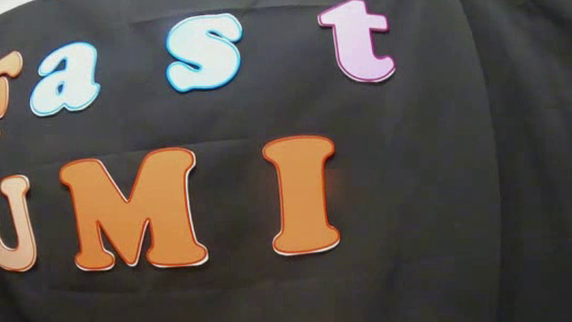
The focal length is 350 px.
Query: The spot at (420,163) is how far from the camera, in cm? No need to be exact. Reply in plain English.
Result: Approximately 83 cm.
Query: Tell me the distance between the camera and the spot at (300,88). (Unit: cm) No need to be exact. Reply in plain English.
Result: Somewhere near 83 cm.
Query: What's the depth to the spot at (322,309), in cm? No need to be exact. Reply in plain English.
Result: Roughly 78 cm.
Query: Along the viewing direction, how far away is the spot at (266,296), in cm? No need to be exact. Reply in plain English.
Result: It's roughly 78 cm from the lens.
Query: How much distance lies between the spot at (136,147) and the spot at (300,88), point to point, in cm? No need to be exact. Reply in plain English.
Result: It's about 43 cm.
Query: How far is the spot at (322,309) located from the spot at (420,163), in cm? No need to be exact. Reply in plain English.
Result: About 49 cm apart.
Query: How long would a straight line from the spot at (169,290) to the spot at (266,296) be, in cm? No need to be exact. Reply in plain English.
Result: Best guess: 24 cm.
